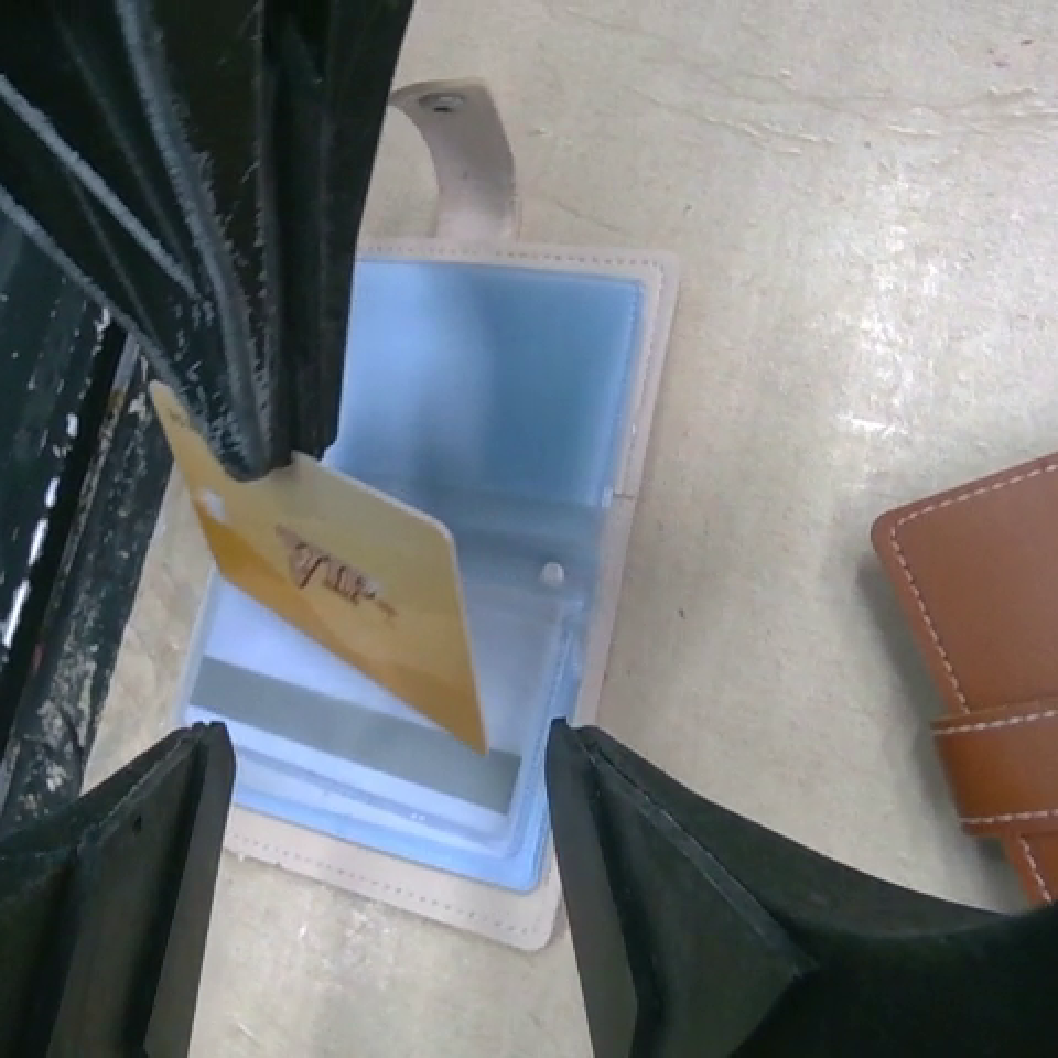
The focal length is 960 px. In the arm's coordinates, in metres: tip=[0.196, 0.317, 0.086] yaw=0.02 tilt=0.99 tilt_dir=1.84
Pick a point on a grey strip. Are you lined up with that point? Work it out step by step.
Grey strip: pixel (364, 739)
Going straight down, the gripper lands at: (436, 706)
Offset right in the image ≈ -0.033 m
Offset up in the image ≈ -0.009 m
Image right, in the arm's axes = (cos(yaw), sin(yaw)) = (cos(0.02), sin(0.02)) = (1.000, 0.020)
Image up, in the arm's axes = (-sin(yaw), cos(yaw)) = (-0.020, 1.000)
Move = offset right * image right + offset up * image up = -0.033 * (1.000, 0.020) + (-0.009) * (-0.020, 1.000) = (-0.033, -0.010) m
Target = tip + move = (0.196, 0.317) + (-0.033, -0.010) = (0.163, 0.307) m
Distance to move = sqrt((-0.033)^2 + (-0.010)^2) = 0.034 m
Lined up (within 0.02 m)? 0.034 >= 0.02, so no
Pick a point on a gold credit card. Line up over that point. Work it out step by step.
Gold credit card: pixel (353, 585)
Going straight down, the gripper lands at: (436, 706)
Offset right in the image ≈ -0.012 m
Offset up in the image ≈ 0.021 m
Image right, in the arm's axes = (cos(yaw), sin(yaw)) = (cos(0.02), sin(0.02)) = (1.000, 0.020)
Image up, in the arm's axes = (-sin(yaw), cos(yaw)) = (-0.020, 1.000)
Move = offset right * image right + offset up * image up = -0.012 * (1.000, 0.020) + 0.021 * (-0.020, 1.000) = (-0.012, 0.021) m
Target = tip + move = (0.196, 0.317) + (-0.012, 0.021) = (0.184, 0.338) m
Distance to move = sqrt((-0.012)^2 + 0.021^2) = 0.024 m
Already lined up (within 0.02 m)? 0.024 >= 0.02, so no
